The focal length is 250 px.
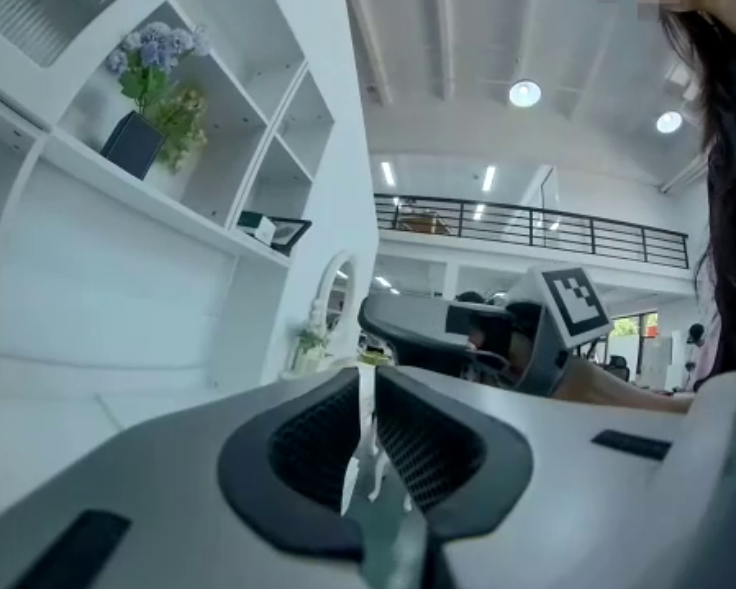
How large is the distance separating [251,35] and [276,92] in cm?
24.6

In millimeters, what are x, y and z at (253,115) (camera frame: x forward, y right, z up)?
(509, -307, 465)

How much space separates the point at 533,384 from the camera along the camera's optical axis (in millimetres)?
148

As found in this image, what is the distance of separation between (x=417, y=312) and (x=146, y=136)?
0.563m

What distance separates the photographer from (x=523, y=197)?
5.521 meters

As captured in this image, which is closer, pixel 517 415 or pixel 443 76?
pixel 517 415

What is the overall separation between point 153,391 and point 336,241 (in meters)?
1.413

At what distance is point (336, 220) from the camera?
5.564ft

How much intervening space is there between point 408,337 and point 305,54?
933mm

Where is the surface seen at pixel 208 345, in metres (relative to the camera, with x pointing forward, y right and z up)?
(0.816, -0.573, -0.202)

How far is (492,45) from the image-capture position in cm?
299.4

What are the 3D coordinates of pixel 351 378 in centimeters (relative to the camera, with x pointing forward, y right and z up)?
(10.5, -0.7, -3.6)

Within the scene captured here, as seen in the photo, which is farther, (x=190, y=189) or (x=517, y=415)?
(x=190, y=189)

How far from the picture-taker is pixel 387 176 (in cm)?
593.4

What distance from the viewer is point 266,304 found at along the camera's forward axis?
807mm

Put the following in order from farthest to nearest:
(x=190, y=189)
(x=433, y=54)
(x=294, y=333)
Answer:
(x=433, y=54)
(x=294, y=333)
(x=190, y=189)

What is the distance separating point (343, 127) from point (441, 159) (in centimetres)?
478.6

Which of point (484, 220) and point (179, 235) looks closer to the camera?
point (179, 235)

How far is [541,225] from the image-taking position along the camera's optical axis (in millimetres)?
4353

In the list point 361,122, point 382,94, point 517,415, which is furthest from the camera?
point 382,94

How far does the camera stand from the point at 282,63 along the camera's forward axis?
1.941 feet

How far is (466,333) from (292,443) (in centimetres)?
13.0

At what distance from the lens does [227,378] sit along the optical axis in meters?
0.802
